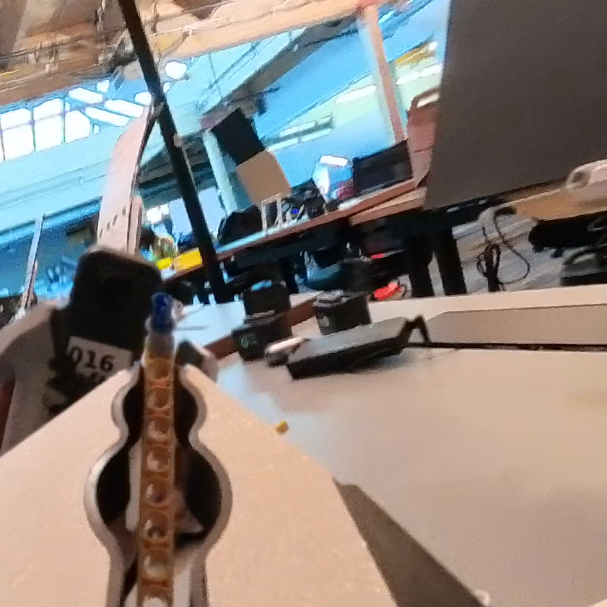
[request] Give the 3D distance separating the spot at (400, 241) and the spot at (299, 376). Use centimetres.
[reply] About 239.5 cm
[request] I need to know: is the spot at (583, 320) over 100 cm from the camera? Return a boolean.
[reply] False
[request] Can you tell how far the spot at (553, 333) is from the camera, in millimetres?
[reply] About 596 mm
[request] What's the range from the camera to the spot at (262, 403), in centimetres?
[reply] About 63.4 cm
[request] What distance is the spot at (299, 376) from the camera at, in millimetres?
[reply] About 682 mm
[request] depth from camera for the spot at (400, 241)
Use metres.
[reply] About 3.020 m
